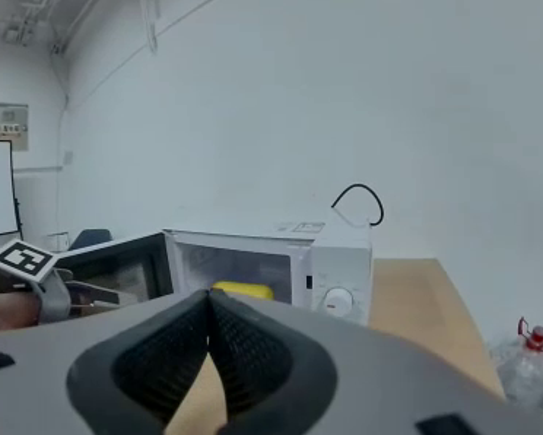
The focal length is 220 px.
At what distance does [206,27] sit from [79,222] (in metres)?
2.053

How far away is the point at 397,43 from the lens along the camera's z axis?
616 mm

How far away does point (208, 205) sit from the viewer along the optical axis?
1.037m

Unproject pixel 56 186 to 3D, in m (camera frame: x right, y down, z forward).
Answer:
(-2.092, -0.232, 1.500)

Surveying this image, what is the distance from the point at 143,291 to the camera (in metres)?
0.424

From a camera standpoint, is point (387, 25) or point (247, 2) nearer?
point (387, 25)

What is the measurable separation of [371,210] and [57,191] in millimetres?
2552

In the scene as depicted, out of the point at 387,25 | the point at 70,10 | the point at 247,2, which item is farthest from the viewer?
the point at 70,10

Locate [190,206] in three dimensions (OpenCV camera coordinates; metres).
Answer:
(-0.412, -0.049, 1.079)

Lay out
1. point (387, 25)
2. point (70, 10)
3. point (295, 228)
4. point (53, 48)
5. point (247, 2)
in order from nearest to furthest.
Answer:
point (295, 228) → point (387, 25) → point (247, 2) → point (70, 10) → point (53, 48)

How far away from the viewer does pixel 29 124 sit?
3.785 feet

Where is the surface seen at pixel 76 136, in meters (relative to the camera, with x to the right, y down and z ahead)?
(-1.759, -0.702, 1.410)

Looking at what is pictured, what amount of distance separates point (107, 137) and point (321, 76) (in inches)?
58.43

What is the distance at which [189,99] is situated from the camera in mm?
942

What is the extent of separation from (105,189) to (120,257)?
1.394 metres

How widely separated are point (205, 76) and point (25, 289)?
1.073 m

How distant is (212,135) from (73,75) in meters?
1.920

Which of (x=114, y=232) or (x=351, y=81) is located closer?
(x=351, y=81)

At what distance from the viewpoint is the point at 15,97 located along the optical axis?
0.953 meters

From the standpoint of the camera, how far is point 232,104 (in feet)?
2.873

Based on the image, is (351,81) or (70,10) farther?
(70,10)

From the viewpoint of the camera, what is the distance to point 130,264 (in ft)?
1.279

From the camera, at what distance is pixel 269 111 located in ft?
2.734
